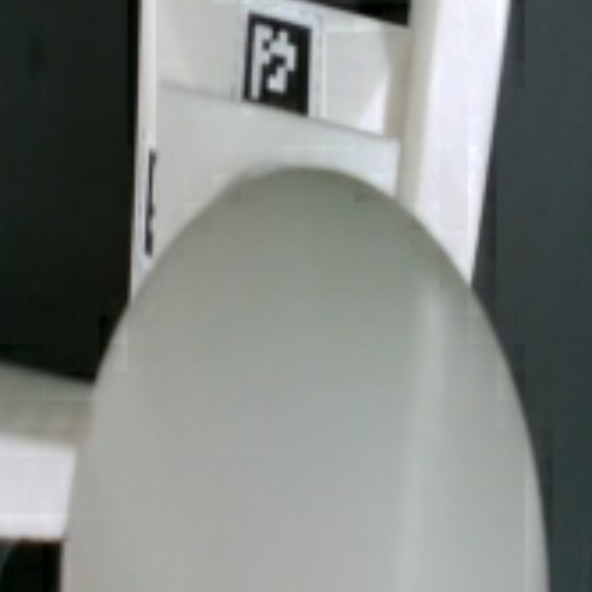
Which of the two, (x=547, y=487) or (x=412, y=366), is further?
(x=547, y=487)

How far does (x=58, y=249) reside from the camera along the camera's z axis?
0.192m

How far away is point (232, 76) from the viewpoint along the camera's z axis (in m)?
0.171

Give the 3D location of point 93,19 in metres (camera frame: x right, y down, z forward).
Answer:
(-0.065, -0.050, 0.181)

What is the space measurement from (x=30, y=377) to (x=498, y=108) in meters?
0.171

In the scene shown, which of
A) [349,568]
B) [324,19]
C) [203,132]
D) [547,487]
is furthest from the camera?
[547,487]

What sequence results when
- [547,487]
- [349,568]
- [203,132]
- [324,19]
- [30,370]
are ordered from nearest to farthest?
[349,568], [203,132], [324,19], [30,370], [547,487]

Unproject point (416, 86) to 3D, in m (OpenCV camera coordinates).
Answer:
(0.037, -0.036, 0.171)

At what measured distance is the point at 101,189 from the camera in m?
0.189

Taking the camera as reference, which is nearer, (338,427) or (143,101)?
(338,427)

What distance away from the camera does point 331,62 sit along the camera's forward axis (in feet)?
0.572

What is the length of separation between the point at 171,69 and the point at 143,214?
28 mm

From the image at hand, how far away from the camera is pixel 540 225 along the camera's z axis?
0.202 meters

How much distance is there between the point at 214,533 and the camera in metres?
0.076

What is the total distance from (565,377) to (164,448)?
0.180 meters

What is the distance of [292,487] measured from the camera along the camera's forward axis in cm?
7.6

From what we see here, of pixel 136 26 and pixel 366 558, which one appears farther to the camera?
pixel 136 26

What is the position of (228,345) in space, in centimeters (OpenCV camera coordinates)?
(-0.9, 0.4, 7.9)

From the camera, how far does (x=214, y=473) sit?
7.7 cm

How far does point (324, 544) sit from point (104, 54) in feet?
0.462

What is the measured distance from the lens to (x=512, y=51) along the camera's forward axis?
0.191 m

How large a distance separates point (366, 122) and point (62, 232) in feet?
0.342

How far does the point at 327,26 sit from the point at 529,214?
0.277 ft
